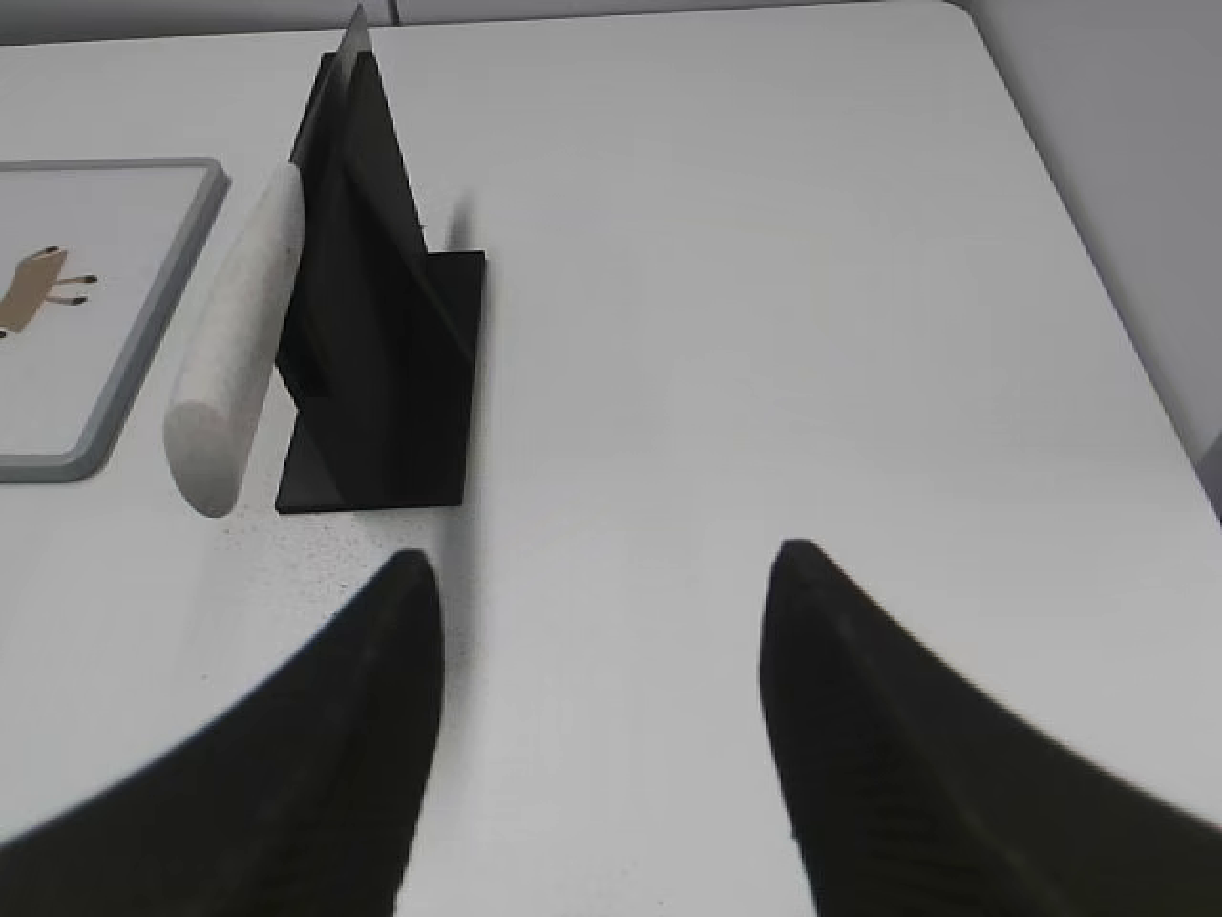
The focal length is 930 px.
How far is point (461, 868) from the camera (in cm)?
30.9
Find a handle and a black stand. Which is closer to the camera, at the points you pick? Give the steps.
Handle: pixel (214, 409), depth ≈ 24.1 cm
Black stand: pixel (379, 344), depth ≈ 38.2 cm
Comparison: 24.1 < 38.2
Closer to the camera: handle
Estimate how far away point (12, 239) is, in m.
0.51
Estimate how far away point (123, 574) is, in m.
0.39
